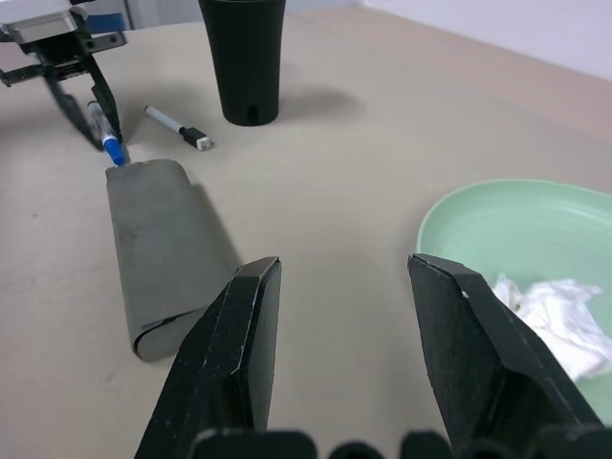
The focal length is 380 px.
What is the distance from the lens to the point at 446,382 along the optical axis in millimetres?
78

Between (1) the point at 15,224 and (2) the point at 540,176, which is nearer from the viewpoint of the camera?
(1) the point at 15,224

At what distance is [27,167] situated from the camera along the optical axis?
0.324 m

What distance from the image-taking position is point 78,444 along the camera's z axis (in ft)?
0.529

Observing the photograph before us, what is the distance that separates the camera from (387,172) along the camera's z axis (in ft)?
1.056

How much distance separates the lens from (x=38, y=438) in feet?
0.534

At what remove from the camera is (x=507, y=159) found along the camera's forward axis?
343mm

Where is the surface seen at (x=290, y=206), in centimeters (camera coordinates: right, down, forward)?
(-0.8, -1.6, 28.5)

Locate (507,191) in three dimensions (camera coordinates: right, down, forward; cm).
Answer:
(14.5, -2.5, 26.2)

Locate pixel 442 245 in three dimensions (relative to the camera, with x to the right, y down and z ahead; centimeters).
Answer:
(8.7, 1.1, 23.1)

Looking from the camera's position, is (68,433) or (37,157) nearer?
(68,433)

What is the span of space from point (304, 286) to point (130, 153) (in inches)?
8.65

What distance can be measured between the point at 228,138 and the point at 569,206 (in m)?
0.286

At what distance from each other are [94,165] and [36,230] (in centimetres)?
8.3

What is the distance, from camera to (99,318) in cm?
21.0

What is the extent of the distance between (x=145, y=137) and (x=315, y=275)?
0.237 m

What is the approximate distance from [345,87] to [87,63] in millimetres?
275

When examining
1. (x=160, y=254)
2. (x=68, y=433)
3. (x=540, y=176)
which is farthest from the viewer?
(x=540, y=176)

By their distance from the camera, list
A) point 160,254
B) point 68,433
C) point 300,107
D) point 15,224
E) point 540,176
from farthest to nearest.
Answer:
point 300,107
point 540,176
point 15,224
point 160,254
point 68,433

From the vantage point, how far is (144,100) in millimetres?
423

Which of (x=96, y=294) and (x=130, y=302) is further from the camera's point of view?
(x=96, y=294)

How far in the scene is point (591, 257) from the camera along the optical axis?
0.241 meters

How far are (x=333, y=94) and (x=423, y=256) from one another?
37.8 cm
